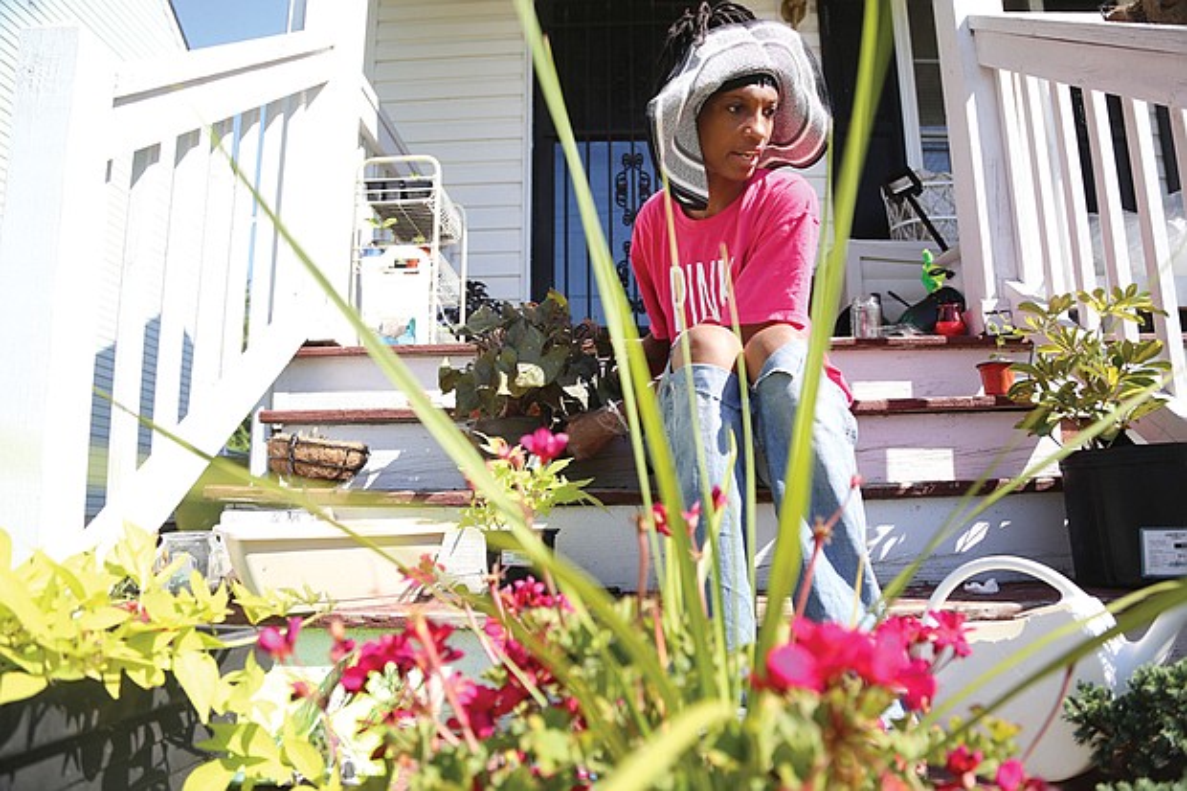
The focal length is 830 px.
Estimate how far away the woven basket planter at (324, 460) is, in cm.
176.0
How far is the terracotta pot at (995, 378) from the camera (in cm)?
190.6
